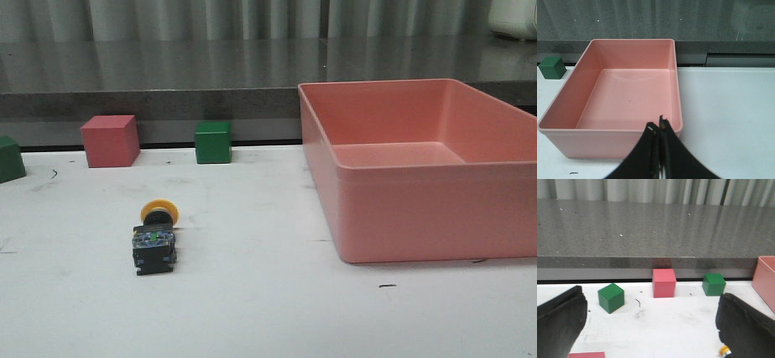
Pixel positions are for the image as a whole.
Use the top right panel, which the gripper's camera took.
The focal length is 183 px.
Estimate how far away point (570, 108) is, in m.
0.396
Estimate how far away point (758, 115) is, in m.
0.440
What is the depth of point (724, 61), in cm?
58.6
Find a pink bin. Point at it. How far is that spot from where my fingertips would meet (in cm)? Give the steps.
Where the fingertips would meet: pixel (659, 135), depth ≈ 11.7 cm
Pink bin: pixel (611, 130), depth ≈ 29.2 cm
Ahead = object depth - fingertip depth = 29.2 - 11.7 = 17.5 cm
Right of the fingertips ≈ -7.1 cm
Down from the fingertips ≈ 4.0 cm
Straight-line distance = sqrt(ahead^2 + right^2 + down^2) = sqrt(17.5^2 + (-7.1)^2 + 4.0^2) = 19.3 cm
